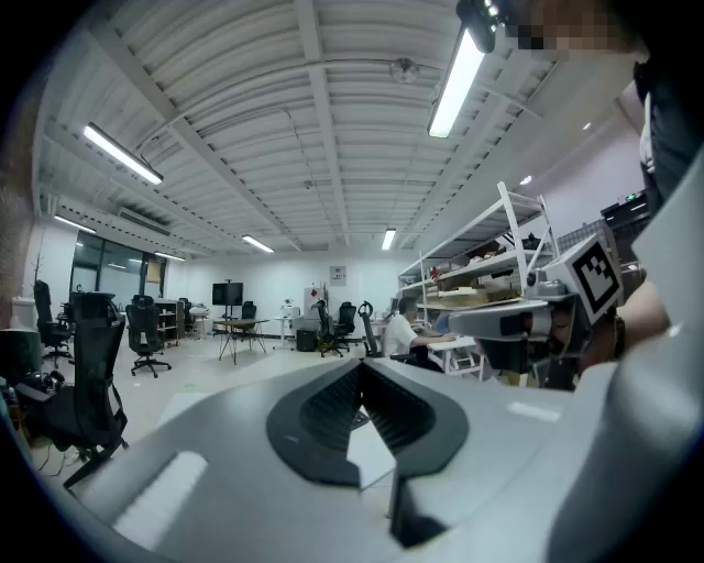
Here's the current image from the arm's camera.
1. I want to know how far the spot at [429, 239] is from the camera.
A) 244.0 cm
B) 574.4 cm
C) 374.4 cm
C
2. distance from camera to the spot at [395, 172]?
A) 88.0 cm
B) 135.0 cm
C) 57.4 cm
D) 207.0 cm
D
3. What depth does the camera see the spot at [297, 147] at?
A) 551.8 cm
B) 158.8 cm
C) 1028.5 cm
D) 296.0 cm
B
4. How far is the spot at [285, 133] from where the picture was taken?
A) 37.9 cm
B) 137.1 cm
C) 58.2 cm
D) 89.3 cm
B
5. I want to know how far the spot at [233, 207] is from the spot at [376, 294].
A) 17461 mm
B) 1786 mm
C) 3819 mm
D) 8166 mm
C
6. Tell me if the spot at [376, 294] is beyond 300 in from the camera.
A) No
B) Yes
A
